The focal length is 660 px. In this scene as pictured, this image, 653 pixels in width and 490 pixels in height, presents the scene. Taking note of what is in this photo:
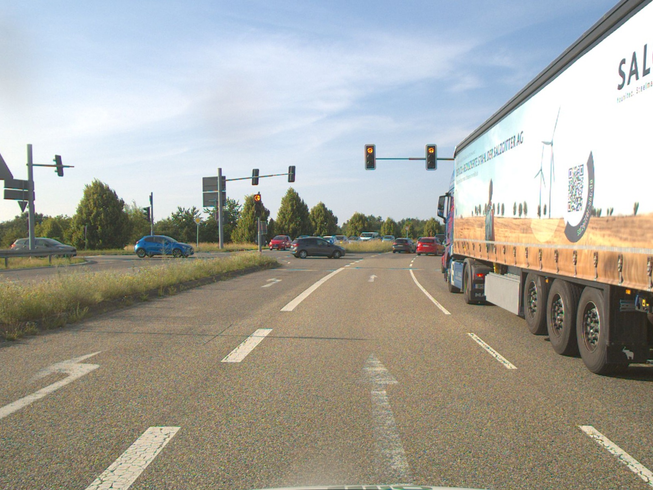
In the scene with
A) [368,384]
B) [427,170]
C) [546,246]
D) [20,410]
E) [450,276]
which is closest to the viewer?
[20,410]

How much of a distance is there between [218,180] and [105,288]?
4761 centimetres

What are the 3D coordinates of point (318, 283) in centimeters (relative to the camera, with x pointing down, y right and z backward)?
(125, -26, -2228)

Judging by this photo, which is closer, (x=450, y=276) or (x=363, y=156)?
(x=450, y=276)

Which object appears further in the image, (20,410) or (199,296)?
(199,296)

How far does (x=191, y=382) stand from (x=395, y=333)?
458 cm

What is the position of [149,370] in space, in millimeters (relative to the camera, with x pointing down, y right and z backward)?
(1362, -2015, -7586)

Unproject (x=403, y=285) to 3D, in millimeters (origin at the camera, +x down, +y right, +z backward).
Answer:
(1295, 2565, -21954)

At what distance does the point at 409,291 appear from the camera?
19495 millimetres

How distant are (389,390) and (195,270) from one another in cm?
1665

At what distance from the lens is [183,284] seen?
19.5 metres

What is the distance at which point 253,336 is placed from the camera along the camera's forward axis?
34.1 ft

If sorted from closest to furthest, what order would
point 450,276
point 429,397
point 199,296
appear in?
point 429,397 < point 199,296 < point 450,276

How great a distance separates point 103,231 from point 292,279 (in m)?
51.7

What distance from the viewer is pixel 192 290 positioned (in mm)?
19082

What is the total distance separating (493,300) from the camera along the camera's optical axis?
13.3m

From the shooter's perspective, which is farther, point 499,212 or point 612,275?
point 499,212

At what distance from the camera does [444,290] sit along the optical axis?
20.3 m

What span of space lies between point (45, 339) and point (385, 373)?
211 inches

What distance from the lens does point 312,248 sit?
154 ft

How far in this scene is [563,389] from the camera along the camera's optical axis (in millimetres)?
6841

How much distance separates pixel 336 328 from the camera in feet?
37.1

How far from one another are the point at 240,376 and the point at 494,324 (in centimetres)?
630
